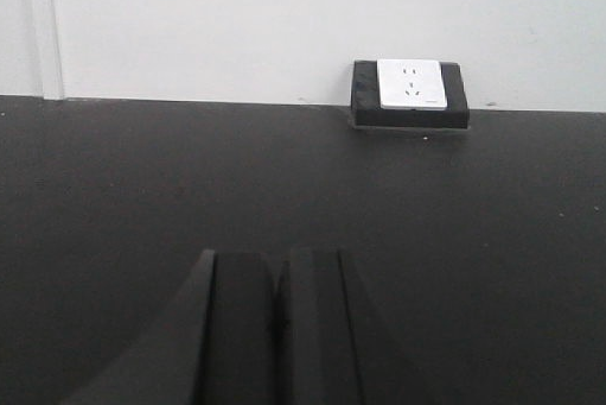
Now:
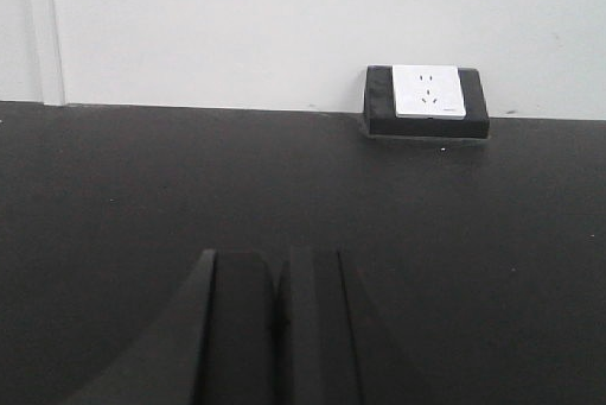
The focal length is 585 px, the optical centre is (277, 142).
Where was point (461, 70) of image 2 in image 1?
[443, 64]
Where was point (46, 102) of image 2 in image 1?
[46, 96]
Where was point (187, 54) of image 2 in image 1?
[182, 49]
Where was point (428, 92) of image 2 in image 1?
[411, 84]
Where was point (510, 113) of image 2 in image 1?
[489, 105]
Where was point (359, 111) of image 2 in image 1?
[347, 103]
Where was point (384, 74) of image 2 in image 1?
[370, 68]
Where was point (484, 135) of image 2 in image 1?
[464, 126]
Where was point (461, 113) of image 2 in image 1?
[443, 105]
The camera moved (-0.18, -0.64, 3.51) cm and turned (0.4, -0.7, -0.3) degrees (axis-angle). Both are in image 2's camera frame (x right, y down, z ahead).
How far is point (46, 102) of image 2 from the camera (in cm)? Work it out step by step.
Same point in image 1: (46, 96)
Lens distortion: small
With the camera's turn undone = (46, 96) rotated by (-0.4, 0.7, 0.3) degrees = (55, 99)
Parallax in x = 55 - 46 = 9 px, too small to triangulate
Depth: about 82.3 cm
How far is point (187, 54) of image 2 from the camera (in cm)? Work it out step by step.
Same point in image 1: (182, 49)
Lens distortion: small
With the camera's turn undone = (182, 49) rotated by (-0.4, 0.7, 0.3) degrees = (190, 53)
Parallax in x = 190 - 187 = 3 px, too small to triangulate
Depth: about 79.5 cm
